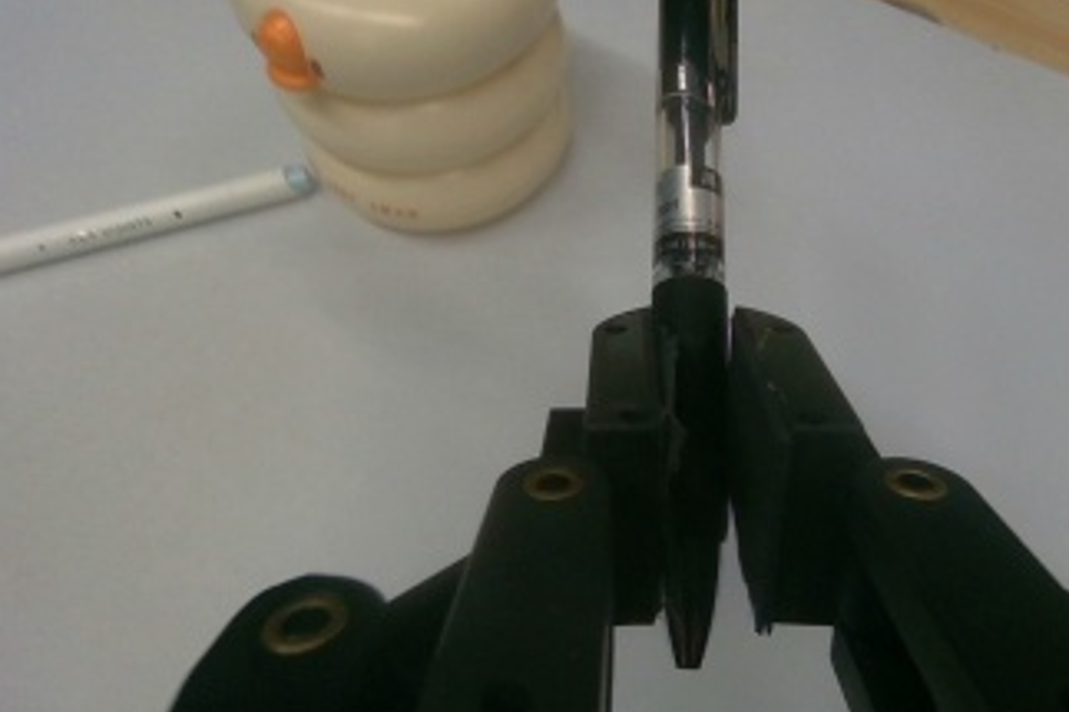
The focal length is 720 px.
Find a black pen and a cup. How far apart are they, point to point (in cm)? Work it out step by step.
Black pen: at (690, 153), depth ≈ 11.9 cm
Cup: at (402, 61), depth ≈ 20.5 cm
Difference across the image ≈ 8.8 cm
Depth difference = 20.5 − 11.9 = 8.6 cm
Distance = √(difference across the image² + depth difference²) = √(8.8² + 8.6²) = 12.3 cm
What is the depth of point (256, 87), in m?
0.316
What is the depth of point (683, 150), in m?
0.119
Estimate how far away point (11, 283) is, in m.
0.263
